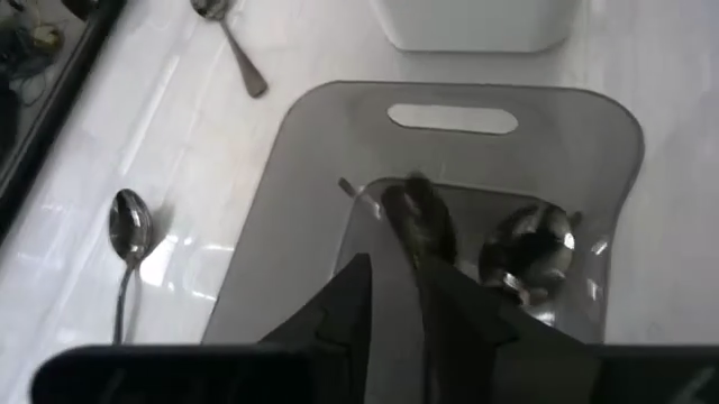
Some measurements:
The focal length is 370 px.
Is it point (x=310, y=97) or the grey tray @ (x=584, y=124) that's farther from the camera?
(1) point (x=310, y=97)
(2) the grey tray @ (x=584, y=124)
(1) point (x=310, y=97)
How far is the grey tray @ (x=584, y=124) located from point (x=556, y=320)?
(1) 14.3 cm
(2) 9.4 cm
(2) 9.4 cm
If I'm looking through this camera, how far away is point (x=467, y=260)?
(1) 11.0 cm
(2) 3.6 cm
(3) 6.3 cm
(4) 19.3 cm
(4) 19.3 cm
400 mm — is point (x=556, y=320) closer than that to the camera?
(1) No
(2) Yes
(2) Yes
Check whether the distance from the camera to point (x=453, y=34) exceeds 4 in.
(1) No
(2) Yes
(2) Yes
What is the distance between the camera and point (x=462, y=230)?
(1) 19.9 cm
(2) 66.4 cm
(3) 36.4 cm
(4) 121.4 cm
(1) 19.9 cm
